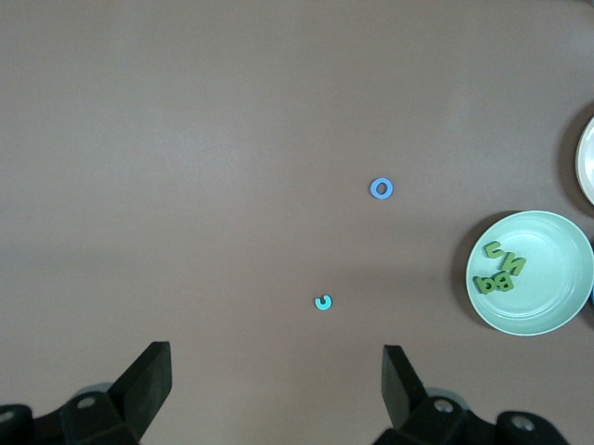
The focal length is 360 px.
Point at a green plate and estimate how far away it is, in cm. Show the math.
Position in the image: (553, 283)
Endpoints: (529, 211), (529, 335)
Apparent size = 335 − 211 = 124 px
Physical size ≈ 19.5 cm
Distance = focal length × physical size ÷ apparent size = 360 × 19.5 ÷ 124 = 56.6 cm
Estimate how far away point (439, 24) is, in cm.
53.5
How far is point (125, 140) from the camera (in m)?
0.56
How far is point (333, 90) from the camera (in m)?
0.55
